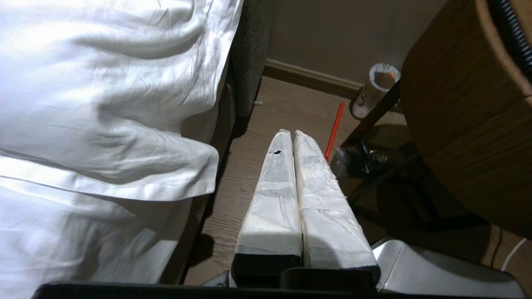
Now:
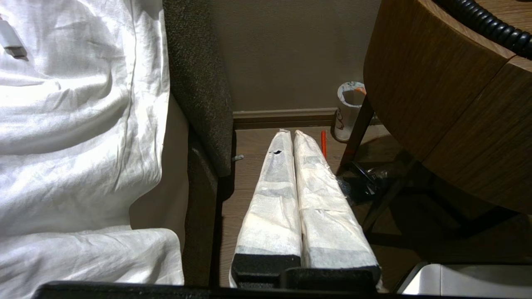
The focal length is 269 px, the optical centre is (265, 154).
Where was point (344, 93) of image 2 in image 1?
[376, 73]
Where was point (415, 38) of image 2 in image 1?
[462, 51]
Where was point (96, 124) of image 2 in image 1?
[178, 44]
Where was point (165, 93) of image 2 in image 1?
[232, 31]
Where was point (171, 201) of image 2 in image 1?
[203, 124]
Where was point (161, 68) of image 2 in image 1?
[235, 7]
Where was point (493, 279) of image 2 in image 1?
[439, 265]
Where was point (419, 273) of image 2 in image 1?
[384, 244]
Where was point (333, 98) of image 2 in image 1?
[364, 75]
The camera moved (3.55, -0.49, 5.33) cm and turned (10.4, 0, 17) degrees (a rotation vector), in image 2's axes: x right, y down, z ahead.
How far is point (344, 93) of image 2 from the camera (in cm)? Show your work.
Same point in image 1: (376, 73)
Lens distortion: small
With the camera's turn undone = (376, 73) rotated by (-10.4, 0, -17) degrees = (351, 96)
Parallax in x = 351 - 344 = 7 px, too small to triangulate
Estimated depth ≈ 76.0 cm
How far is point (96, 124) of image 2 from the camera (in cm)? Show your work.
Same point in image 1: (178, 44)
Lens distortion: small
With the camera's turn undone = (178, 44) rotated by (-10.4, 0, -17) degrees = (162, 125)
Parallax in x = 162 - 96 = 66 px
Pixels from centre = 162 - 265 = -103 px
Depth = (focal length × move right - pixels from centre × move ahead) / parallax = (269 × 3.55 - (-103) × 5.33) / 66 = (954.95 - (-548.99)) / 66 = 1503.94 / 66 = 22.8 cm
